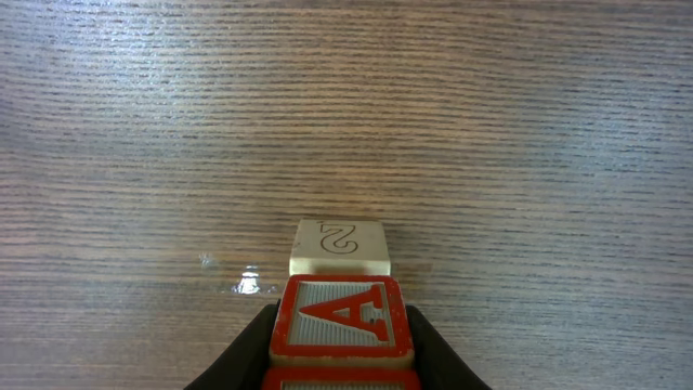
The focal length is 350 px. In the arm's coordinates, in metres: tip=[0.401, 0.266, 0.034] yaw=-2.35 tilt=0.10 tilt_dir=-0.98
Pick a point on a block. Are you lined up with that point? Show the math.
Block: at (340, 247)
Where the gripper would land: (341, 248)
Error right in the image ~ -0.001 m
Error up in the image ~ 0.012 m
Image right, in the arm's axes = (cos(yaw), sin(yaw)) = (cos(-2.35), sin(-2.35)) = (-0.703, -0.711)
Image up, in the arm's axes = (-sin(yaw), cos(yaw)) = (0.711, -0.703)
Move = error right * image right + error up * image up = -0.001 * (-0.703, -0.711) + 0.012 * (0.711, -0.703) = (0.009, -0.008) m
Target = tip + move = (0.401, 0.266) + (0.009, -0.008) = (0.410, 0.258) m
Length of the move = sqrt(0.009**2 + (-0.008)**2) = 0.012 m
Lined up (within 0.02 m)? 0.012 < 0.02, so yes
